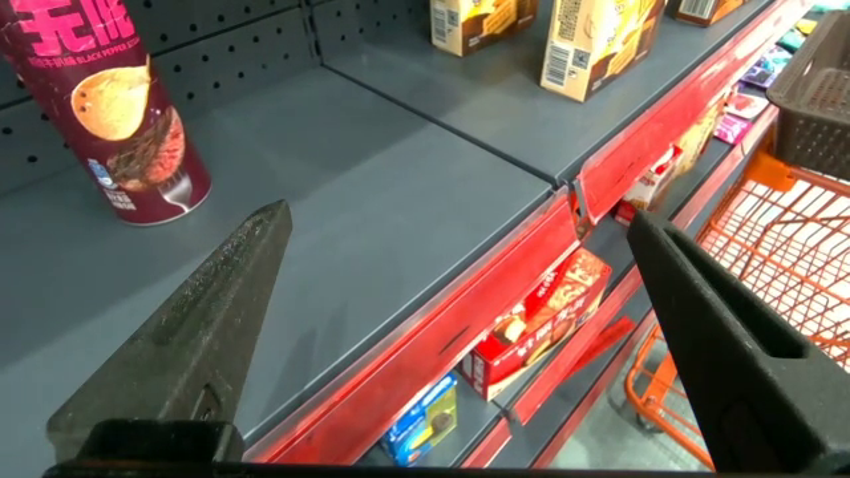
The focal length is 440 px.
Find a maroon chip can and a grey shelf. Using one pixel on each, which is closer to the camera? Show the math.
Maroon chip can: pixel (120, 120), depth ≈ 23.7 cm
Grey shelf: pixel (397, 199), depth ≈ 28.3 cm
Depths: 23.7 < 28.3
Closer: maroon chip can
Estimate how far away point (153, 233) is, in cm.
27.7
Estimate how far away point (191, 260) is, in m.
0.26
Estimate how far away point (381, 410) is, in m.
0.23
